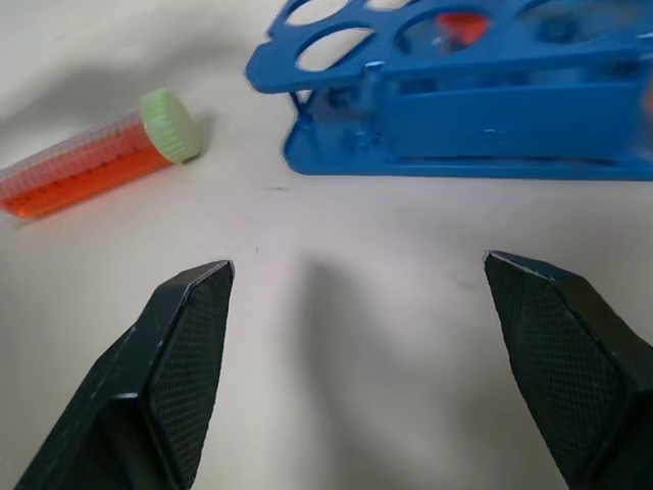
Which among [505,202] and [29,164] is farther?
[29,164]

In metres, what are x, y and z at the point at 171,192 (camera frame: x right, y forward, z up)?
(-0.069, 0.187, 0.022)

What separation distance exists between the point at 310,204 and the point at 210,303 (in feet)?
0.271

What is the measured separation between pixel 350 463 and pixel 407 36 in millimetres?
132

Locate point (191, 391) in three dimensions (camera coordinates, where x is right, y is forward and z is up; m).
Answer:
(-0.022, 0.069, -0.026)

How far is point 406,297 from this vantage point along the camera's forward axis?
0.402 feet

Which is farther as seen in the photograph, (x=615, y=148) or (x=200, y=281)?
(x=615, y=148)

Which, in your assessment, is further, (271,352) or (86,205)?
(86,205)

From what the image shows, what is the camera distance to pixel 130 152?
0.187 m

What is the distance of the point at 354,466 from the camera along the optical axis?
101 mm

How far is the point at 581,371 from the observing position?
64mm

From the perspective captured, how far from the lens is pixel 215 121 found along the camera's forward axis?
0.210 metres

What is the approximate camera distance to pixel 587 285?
0.234 ft

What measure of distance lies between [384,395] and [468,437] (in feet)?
0.077

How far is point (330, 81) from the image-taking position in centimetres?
13.7

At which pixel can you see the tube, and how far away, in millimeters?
(93, 164), 188 millimeters

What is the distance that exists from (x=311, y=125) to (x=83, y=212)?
0.396 feet

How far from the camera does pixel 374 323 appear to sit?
0.397 ft
